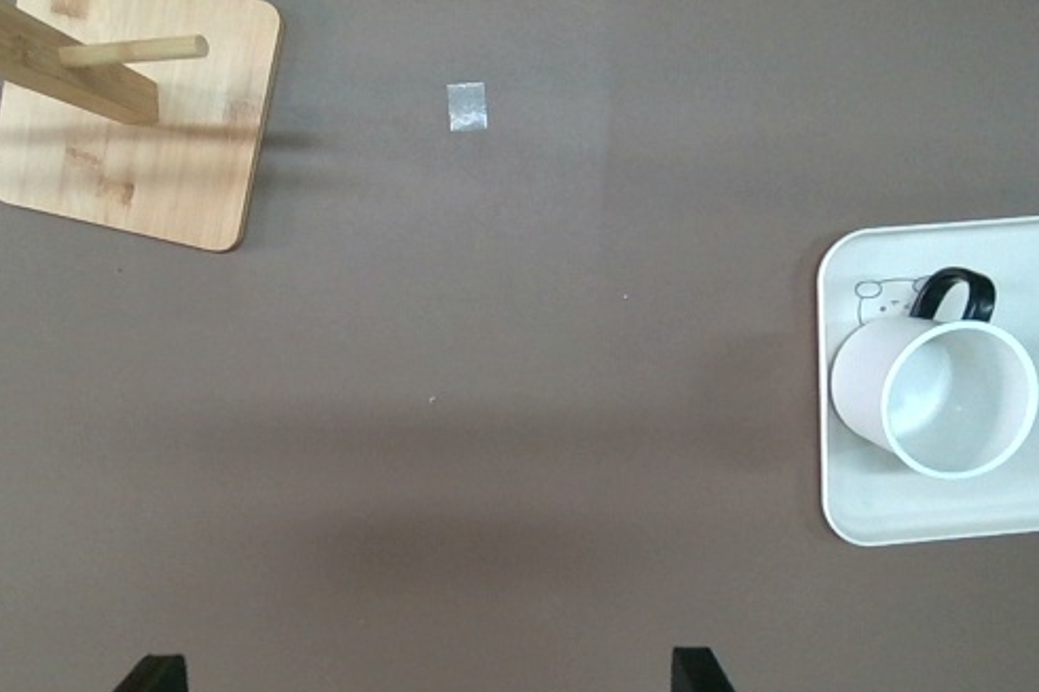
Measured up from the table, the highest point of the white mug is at 3 inches.
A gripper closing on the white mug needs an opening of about 4 inches.
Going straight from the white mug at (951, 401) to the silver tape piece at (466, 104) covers 15 inches.
